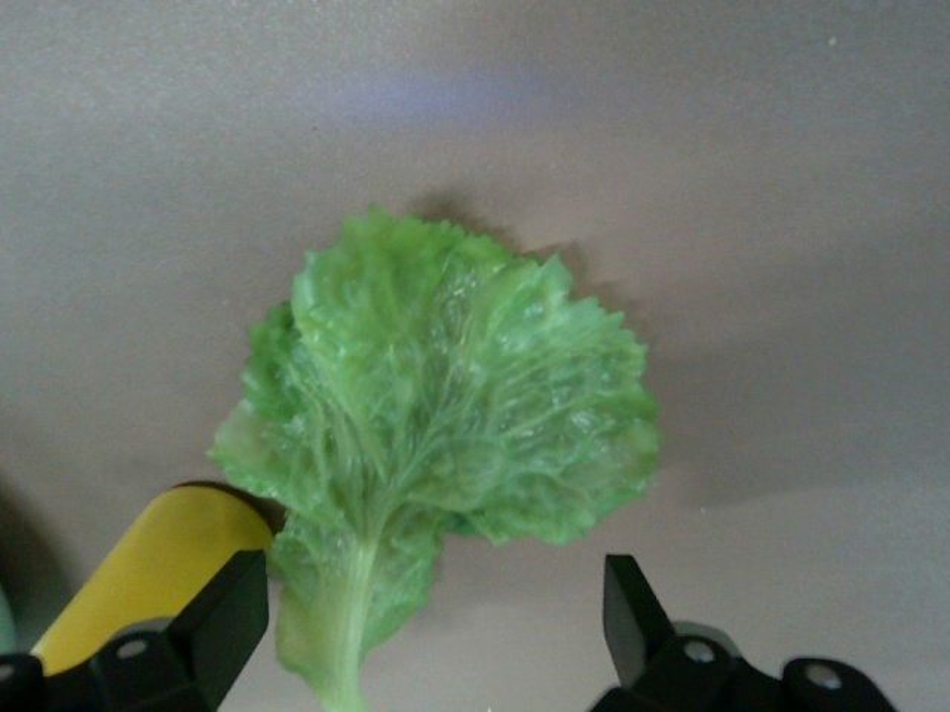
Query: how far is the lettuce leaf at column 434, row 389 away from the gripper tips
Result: 5.4 centimeters away.
